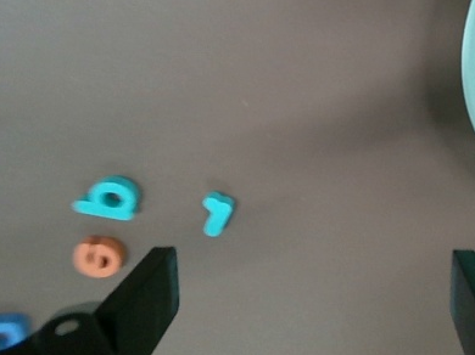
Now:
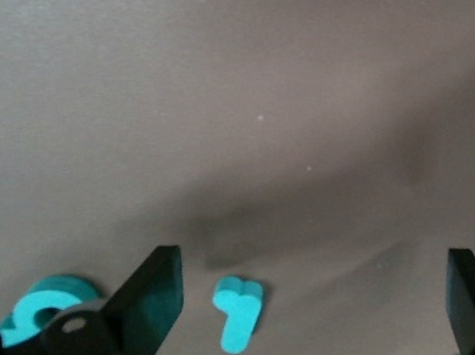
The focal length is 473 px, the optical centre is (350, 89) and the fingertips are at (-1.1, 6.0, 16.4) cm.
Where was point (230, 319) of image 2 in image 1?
[212, 215]
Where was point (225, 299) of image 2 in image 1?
[210, 203]
